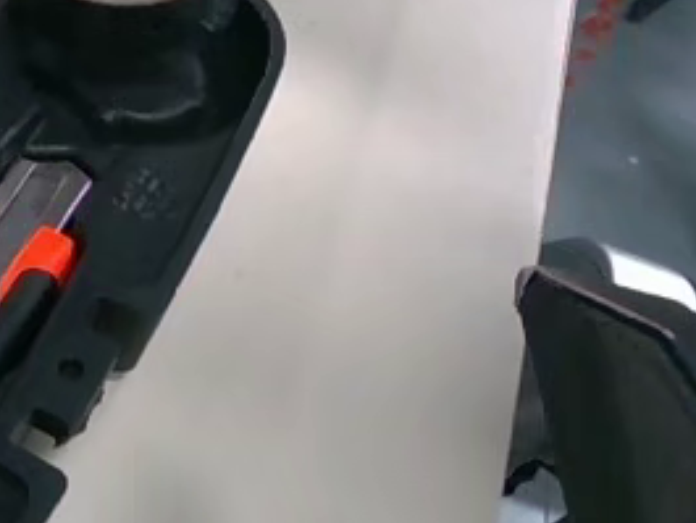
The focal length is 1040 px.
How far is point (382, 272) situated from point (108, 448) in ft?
0.262

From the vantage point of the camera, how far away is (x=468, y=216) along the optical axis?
0.265 m

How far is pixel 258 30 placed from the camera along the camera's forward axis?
0.807 feet

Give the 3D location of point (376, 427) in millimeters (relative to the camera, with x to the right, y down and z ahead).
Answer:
(5, 35, 222)

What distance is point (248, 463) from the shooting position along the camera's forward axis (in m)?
0.207

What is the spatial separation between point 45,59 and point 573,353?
0.166 meters

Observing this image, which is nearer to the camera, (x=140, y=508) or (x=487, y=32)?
(x=140, y=508)

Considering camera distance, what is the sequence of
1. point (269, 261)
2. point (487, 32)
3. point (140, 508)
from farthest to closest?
point (487, 32), point (269, 261), point (140, 508)

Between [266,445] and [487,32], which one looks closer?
[266,445]

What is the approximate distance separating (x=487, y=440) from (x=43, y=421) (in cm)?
9.7

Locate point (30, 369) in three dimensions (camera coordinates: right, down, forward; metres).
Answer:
(-0.057, 0.020, 0.181)

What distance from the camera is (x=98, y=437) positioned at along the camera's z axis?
0.653 feet

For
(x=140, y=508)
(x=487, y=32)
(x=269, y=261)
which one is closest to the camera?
(x=140, y=508)

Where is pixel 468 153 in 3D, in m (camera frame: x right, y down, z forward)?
(0.030, -0.028, 0.279)

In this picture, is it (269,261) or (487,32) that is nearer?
(269,261)

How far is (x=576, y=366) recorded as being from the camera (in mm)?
99

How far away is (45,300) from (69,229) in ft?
0.069

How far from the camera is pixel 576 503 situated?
0.098 m

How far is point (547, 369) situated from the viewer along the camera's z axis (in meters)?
0.106

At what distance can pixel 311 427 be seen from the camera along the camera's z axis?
0.217 m

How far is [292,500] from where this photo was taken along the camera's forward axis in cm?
20.6

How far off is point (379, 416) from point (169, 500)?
5.0cm

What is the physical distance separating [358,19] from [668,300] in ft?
0.718
